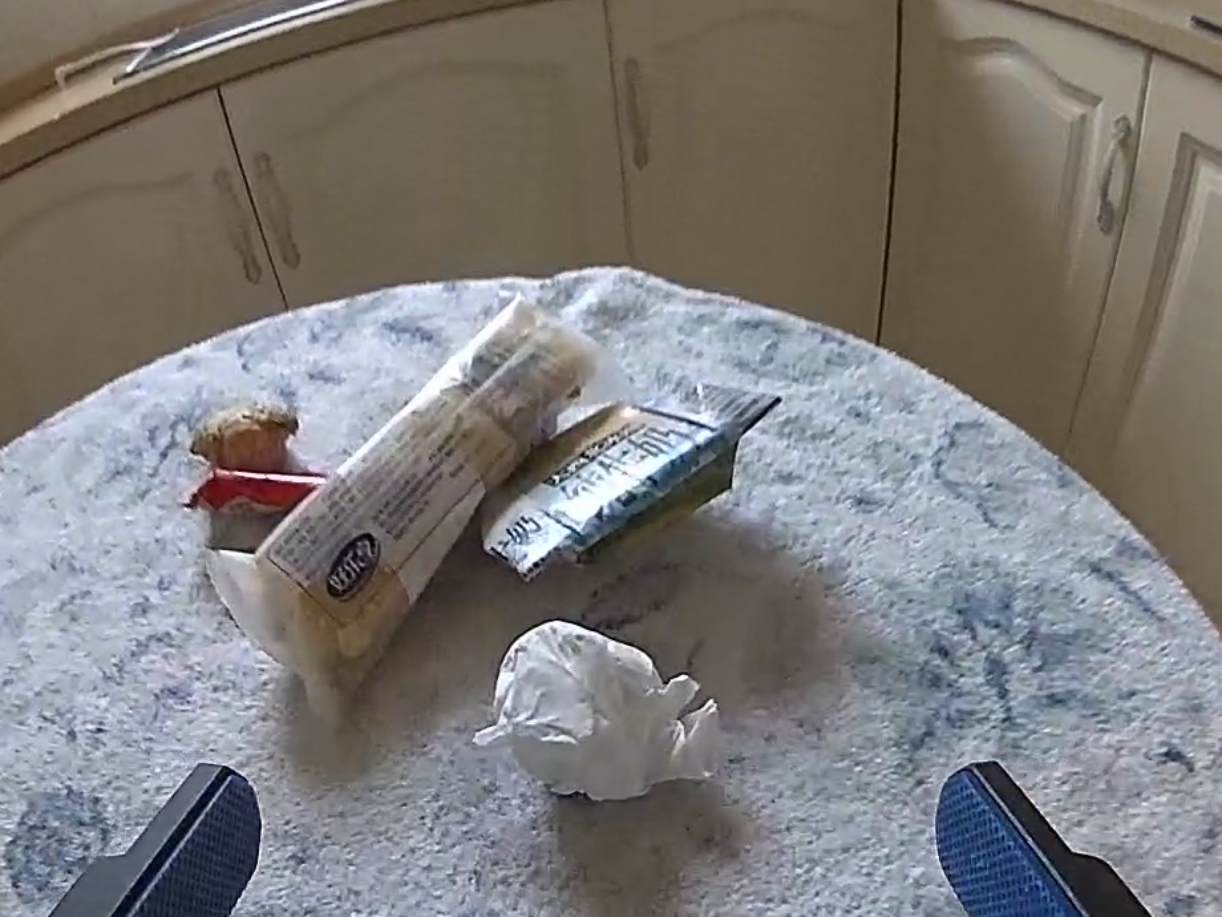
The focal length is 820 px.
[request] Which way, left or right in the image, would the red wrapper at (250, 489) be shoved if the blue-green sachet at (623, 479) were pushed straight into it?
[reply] left
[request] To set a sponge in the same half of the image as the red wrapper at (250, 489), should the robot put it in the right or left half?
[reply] left
